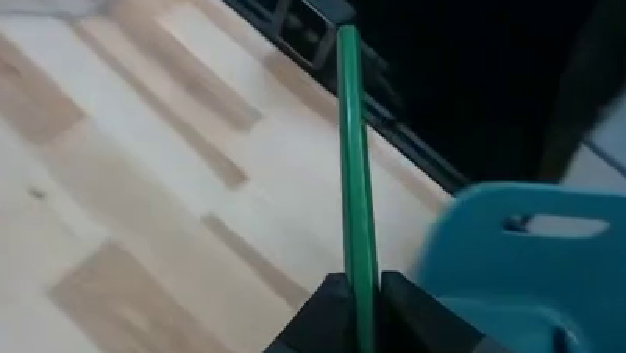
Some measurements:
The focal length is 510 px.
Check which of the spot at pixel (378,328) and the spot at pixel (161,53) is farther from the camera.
spot at pixel (161,53)

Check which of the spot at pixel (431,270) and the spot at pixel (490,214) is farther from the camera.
spot at pixel (431,270)

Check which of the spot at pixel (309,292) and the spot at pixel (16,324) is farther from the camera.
spot at pixel (309,292)

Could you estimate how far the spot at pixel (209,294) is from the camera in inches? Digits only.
11.5

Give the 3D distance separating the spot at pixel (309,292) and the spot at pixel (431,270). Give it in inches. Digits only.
3.0

